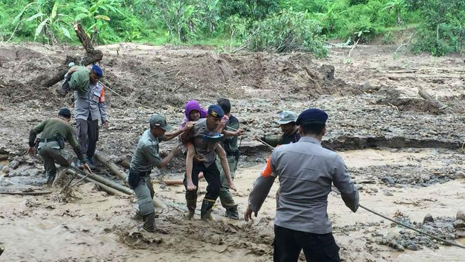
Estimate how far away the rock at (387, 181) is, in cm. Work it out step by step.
Opposite edges: (380, 179), (395, 181)
Real span ≈ 26.1 cm
Span in the image = √((395 − 380)² + (181 − 179)²) = 15 px
Focal length ≈ 540 px
Distance from the camera = focal length × real span ÷ span in the image = 540 × 26.1 ÷ 15 = 939.6 cm
